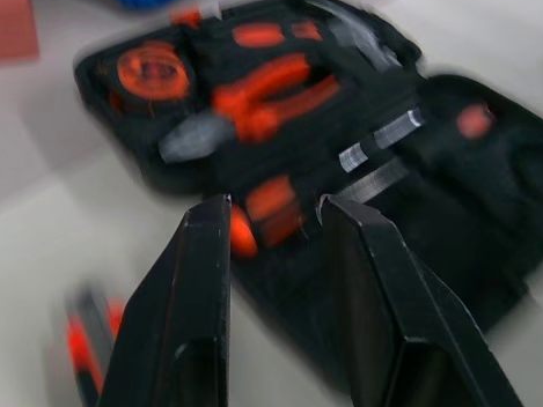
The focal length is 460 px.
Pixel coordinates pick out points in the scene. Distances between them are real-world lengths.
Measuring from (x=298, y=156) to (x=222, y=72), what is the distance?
0.085 metres

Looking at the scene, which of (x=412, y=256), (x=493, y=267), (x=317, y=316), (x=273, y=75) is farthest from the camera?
(x=273, y=75)

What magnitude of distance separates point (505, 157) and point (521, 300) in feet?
0.346

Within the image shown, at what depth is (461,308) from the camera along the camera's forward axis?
0.070 metres

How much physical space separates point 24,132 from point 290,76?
0.176 m

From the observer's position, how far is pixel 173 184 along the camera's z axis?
242 mm

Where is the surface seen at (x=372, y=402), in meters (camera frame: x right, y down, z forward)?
(0.015, 0.031, 0.072)

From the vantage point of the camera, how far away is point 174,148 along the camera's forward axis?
247 millimetres

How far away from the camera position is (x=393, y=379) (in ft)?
0.219

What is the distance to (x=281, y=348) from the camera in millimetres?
210

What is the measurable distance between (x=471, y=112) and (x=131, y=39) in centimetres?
24.0

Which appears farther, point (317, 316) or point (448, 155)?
point (448, 155)

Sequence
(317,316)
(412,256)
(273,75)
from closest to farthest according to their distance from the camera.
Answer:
(412,256)
(317,316)
(273,75)

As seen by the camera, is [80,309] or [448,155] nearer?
[80,309]

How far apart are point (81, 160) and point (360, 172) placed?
0.164 meters

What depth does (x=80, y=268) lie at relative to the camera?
8.64 inches

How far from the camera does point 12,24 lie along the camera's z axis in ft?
0.944

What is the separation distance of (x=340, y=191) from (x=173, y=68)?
0.134 meters

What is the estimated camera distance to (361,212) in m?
0.088

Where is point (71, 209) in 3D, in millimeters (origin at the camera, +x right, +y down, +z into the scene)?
(-108, 3, 238)

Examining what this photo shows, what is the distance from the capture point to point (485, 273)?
0.794 feet

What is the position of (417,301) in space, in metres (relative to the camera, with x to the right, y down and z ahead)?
(0.021, 0.014, 0.068)

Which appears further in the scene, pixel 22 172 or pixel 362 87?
pixel 362 87
